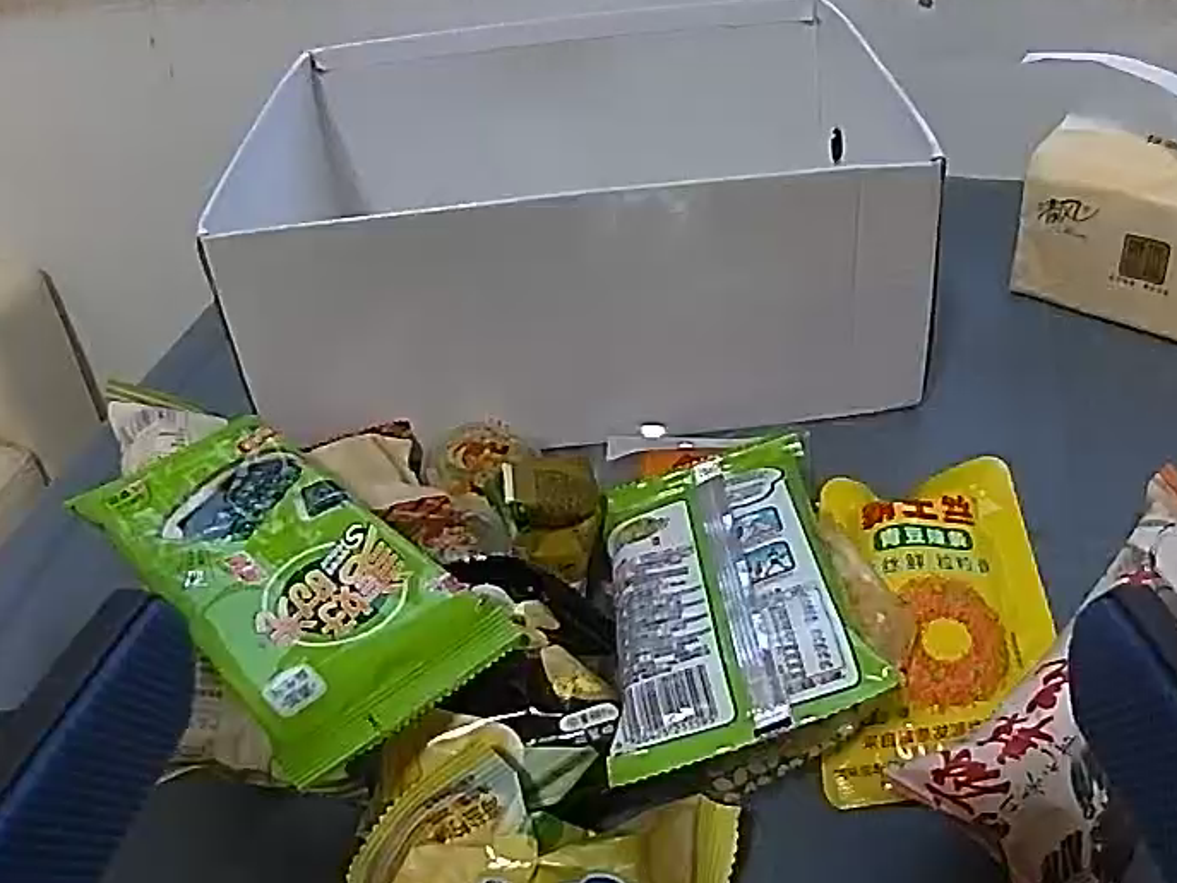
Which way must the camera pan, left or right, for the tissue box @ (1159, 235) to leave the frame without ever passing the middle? left
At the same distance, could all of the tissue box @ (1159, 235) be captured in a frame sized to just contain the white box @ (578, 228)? yes
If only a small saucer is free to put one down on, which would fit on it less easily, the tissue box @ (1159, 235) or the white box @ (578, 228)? the white box
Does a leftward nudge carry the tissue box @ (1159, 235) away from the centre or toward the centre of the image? toward the centre
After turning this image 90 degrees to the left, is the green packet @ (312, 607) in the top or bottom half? bottom
